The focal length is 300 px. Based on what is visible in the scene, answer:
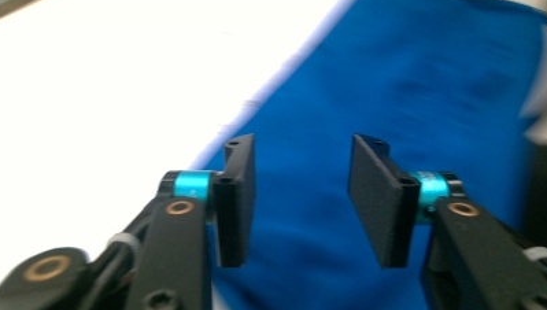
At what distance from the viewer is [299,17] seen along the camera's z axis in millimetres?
292

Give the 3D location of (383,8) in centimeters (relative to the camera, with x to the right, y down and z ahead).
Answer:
(10.4, -13.9, 28.0)

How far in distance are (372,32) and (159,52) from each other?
19.3cm

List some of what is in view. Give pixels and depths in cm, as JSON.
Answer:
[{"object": "blue cloth", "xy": [399, 81], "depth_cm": 21.9}]

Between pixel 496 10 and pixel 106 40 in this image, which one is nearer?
pixel 496 10

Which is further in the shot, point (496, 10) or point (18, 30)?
point (18, 30)

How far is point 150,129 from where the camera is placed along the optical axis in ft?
0.708

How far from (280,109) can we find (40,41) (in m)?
0.281

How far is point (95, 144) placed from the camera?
8.36 inches

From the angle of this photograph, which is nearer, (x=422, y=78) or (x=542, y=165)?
(x=542, y=165)

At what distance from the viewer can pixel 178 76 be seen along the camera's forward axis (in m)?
0.253

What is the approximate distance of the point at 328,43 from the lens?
25.8 centimetres

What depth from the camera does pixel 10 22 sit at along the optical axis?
0.346 metres

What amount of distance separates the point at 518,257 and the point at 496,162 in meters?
0.148

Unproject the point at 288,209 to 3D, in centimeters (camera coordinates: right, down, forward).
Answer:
(0.8, 3.0, 16.5)

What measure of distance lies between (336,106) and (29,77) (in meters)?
0.278

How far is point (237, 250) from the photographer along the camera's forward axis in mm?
82

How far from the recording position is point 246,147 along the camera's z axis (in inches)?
3.89
